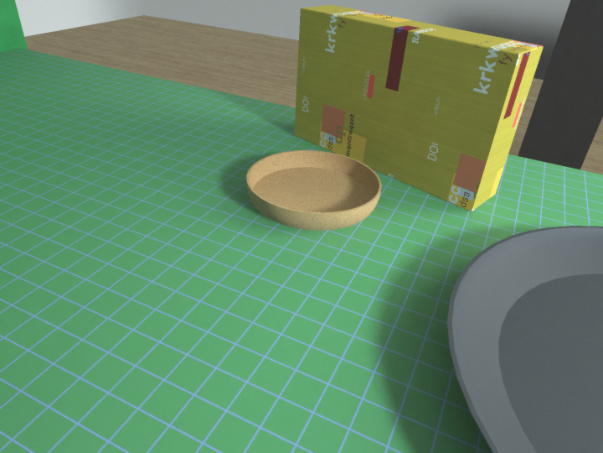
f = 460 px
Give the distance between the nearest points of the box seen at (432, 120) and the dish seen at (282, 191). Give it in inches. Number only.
1.0

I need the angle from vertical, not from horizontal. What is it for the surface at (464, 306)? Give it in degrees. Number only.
53

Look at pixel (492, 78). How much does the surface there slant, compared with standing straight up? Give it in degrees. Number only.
0

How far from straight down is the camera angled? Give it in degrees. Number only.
57

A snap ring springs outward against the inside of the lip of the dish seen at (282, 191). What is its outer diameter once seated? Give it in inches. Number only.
4.2

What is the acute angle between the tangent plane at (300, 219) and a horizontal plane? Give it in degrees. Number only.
83

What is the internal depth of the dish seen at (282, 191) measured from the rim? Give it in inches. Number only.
0.6

